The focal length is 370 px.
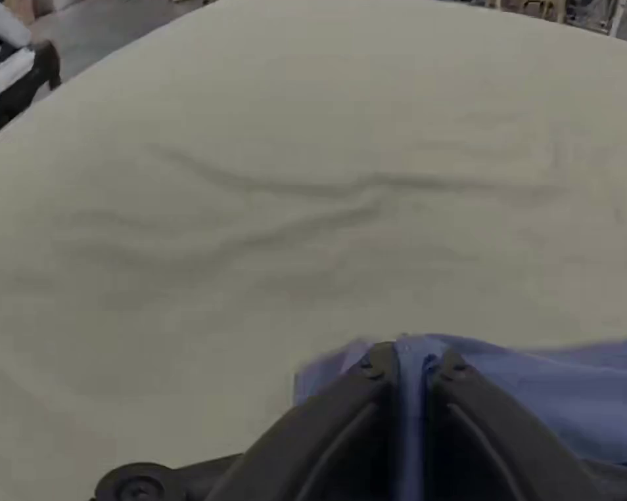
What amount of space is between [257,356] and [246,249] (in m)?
0.105

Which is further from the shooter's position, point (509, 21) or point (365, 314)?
point (509, 21)

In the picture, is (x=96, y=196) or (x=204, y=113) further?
(x=204, y=113)

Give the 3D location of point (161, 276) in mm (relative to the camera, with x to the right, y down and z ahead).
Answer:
(-138, 27, 327)

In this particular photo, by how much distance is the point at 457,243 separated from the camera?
0.319 meters

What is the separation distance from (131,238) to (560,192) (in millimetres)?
463

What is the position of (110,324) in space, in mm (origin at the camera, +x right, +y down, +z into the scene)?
(-177, 68, 298)

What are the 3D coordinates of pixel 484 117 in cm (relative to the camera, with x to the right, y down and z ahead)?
(23.8, -18.8, 46.4)

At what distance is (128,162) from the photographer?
1.487 feet

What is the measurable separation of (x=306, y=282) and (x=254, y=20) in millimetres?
869

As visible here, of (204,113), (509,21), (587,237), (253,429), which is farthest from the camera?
(509,21)

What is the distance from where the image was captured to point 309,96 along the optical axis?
1.737 ft

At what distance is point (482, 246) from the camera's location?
31.2cm

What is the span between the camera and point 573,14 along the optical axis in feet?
9.507

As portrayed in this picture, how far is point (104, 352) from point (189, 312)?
3.27 inches

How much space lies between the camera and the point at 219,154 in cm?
44.3

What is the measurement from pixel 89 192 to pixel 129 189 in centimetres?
6.3

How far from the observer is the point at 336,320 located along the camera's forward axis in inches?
11.20

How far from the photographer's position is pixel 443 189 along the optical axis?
36.7cm

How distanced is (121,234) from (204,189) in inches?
4.05

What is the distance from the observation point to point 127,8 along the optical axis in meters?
3.641

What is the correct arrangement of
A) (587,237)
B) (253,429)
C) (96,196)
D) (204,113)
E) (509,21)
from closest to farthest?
1. (253,429)
2. (587,237)
3. (96,196)
4. (204,113)
5. (509,21)

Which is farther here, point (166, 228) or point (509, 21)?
point (509, 21)
